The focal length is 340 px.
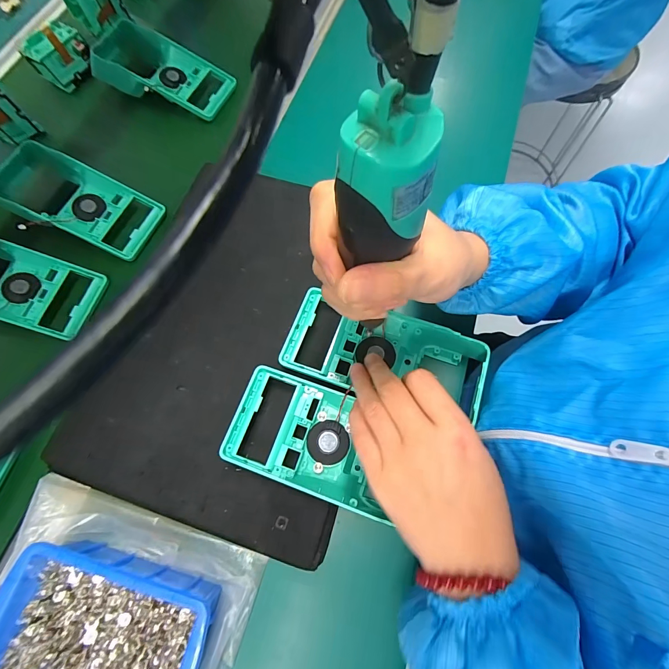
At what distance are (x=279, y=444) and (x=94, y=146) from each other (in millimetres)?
488

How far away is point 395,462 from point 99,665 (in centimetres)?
26.9

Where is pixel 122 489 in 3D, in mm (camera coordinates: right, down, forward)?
(-176, 129, 281)

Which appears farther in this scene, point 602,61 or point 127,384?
point 602,61

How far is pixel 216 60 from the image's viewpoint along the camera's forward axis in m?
0.662

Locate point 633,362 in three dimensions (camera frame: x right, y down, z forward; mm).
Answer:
(185, 17, 209)

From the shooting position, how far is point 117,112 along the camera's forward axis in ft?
1.555

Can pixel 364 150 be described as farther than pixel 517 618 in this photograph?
No

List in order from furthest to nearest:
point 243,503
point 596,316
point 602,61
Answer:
point 602,61 → point 243,503 → point 596,316

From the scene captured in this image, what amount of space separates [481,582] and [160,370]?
29.6 cm

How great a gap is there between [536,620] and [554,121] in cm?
155.6

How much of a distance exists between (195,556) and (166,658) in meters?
0.062

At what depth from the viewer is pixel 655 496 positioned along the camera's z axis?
0.580 ft

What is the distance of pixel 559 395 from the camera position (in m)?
0.238

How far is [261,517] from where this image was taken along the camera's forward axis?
269mm

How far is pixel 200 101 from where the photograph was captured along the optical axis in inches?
18.03

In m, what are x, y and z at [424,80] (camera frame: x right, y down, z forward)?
(0.030, -0.083, 0.111)

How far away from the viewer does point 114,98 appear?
477 mm

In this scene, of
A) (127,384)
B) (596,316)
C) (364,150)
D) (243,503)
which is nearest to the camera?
(364,150)

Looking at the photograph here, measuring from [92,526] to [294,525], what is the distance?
172mm

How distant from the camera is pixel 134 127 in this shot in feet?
1.536

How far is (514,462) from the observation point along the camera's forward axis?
23.5cm

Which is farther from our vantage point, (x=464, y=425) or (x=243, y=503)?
(x=243, y=503)
